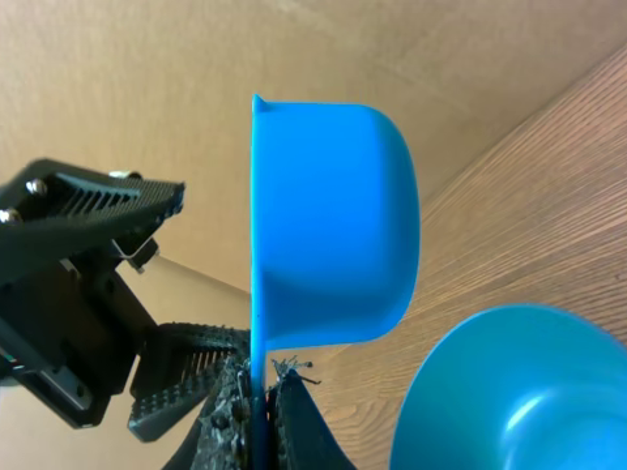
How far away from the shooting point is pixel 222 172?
0.592 meters

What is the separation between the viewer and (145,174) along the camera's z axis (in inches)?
24.86

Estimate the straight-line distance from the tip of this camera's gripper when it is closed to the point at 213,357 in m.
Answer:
0.142

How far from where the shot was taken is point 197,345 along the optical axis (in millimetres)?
233

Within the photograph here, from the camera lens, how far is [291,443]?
60mm

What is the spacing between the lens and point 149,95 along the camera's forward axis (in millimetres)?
502

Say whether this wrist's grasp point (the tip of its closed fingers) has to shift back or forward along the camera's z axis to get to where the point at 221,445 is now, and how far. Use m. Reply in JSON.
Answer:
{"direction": "back", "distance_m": 0.036}

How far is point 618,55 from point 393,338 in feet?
1.110

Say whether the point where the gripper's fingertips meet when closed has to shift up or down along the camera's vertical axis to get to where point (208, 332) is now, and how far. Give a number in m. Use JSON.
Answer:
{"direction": "down", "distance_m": 0.021}

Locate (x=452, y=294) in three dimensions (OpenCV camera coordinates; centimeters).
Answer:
(13.8, 5.9, 43.9)

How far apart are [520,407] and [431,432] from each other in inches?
2.10

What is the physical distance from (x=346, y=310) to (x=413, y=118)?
15.86 inches

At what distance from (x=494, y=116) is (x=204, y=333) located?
0.361 m

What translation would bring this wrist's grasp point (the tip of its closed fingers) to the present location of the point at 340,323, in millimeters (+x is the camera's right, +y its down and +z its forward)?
(15, -15, 2)

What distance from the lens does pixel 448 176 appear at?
0.517 m

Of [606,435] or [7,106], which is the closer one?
[606,435]

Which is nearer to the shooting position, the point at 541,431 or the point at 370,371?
the point at 541,431

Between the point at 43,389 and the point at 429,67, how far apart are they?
0.397 meters

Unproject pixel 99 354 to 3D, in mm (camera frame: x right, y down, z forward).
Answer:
(-111, 62, 211)

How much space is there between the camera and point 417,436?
0.270m

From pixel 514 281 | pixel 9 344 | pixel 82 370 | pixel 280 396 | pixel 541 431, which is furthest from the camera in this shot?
pixel 514 281

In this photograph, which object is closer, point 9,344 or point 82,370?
point 9,344

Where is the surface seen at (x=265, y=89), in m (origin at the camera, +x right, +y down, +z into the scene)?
(-0.053, -0.160, 0.463)

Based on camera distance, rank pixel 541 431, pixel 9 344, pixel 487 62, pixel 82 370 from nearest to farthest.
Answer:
1. pixel 9 344
2. pixel 82 370
3. pixel 541 431
4. pixel 487 62

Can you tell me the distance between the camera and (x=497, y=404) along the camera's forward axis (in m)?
0.264

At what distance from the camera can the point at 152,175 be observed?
0.632 metres

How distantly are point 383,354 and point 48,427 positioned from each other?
0.581m
